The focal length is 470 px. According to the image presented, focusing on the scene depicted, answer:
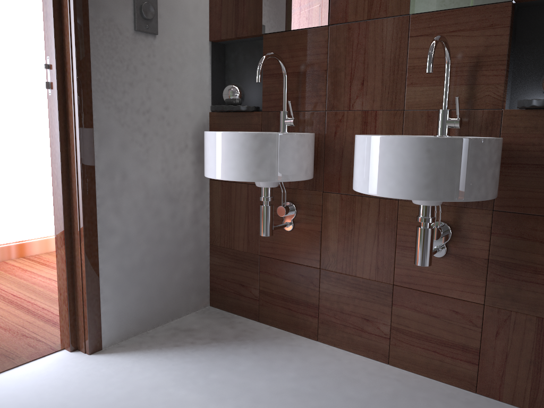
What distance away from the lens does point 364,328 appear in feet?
6.03

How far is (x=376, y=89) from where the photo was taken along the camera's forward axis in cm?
170

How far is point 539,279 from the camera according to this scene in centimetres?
145

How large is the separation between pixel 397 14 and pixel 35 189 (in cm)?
262

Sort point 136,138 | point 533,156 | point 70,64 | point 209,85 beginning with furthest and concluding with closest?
point 209,85 > point 136,138 > point 70,64 > point 533,156

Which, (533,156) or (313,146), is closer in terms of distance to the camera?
(533,156)

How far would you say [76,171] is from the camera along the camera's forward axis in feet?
5.67

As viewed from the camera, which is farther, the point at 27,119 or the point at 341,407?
the point at 27,119

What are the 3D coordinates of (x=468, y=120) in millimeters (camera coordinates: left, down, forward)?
(-634, -269, 1522)

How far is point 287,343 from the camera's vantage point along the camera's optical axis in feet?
6.42

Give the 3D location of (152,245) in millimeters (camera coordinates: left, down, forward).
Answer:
(512, 179, 2023)

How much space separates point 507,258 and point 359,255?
0.52 metres

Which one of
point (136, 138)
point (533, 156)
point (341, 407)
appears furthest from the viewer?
point (136, 138)

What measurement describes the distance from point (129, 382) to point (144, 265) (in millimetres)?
512

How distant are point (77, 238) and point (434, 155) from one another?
1305 mm

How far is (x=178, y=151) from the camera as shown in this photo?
2082 mm

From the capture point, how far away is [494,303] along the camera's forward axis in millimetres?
1536

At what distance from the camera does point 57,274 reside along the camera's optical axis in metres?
1.86

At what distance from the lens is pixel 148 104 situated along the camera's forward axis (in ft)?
6.31

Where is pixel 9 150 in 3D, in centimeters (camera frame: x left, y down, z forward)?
(169, -34, 302)

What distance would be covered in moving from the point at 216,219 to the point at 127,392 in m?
0.91

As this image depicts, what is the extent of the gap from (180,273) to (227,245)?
251 millimetres

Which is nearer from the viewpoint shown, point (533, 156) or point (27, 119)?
point (533, 156)
